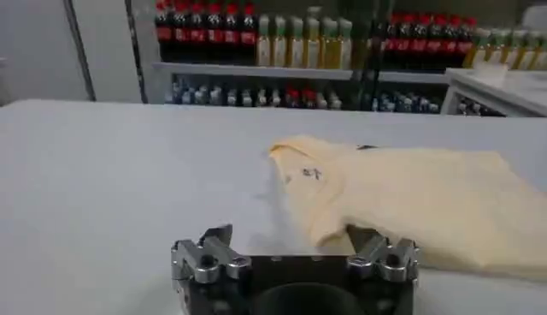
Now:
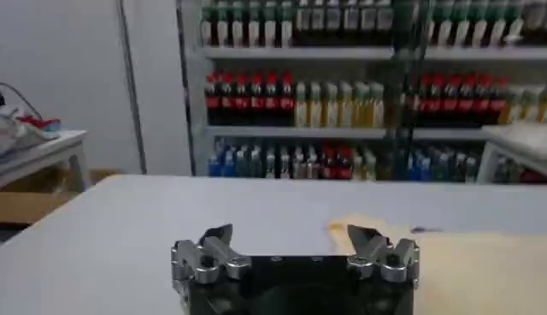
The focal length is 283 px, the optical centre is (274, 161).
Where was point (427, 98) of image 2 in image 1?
[396, 36]
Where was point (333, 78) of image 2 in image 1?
[299, 12]
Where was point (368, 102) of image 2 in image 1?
[336, 39]
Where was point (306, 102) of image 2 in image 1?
[269, 37]
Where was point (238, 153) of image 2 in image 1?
[197, 94]
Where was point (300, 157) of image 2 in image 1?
[263, 99]
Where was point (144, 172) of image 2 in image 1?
hidden
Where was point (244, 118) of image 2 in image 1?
[202, 54]
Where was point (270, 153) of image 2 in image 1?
[231, 95]
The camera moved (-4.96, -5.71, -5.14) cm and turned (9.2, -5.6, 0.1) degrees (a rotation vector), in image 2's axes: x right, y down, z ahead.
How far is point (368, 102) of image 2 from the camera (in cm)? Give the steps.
In image 1: (336, 39)
Lens distortion: small
With the camera's turn undone = (336, 39) rotated by (-9.2, 5.6, -0.1) degrees = (361, 87)
Shift in y = 87 - 102 = -15 px
Pixels from centre = 87 - 161 = -74 px
Depth = (focal length * move down - pixels from centre * move ahead) / shift = (283 * (-5.71) - (-74) * (-5.14)) / (-15) = (-1615.93 - 380.36) / (-15) = -1996.29 / (-15) = 133.1 cm
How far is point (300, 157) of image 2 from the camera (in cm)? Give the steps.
In image 1: (263, 99)
Lens distortion: small
With the camera's turn undone = (263, 99) rotated by (-9.2, 5.6, -0.1) degrees = (291, 145)
Shift in y = 145 - 157 = -12 px
Pixels from centre = 145 - 161 = -16 px
Depth = (focal length * move down - pixels from centre * move ahead) / shift = (283 * (-5.71) - (-16) * (-5.14)) / (-12) = (-1615.93 - 82.24) / (-12) = -1698.17 / (-12) = 141.5 cm
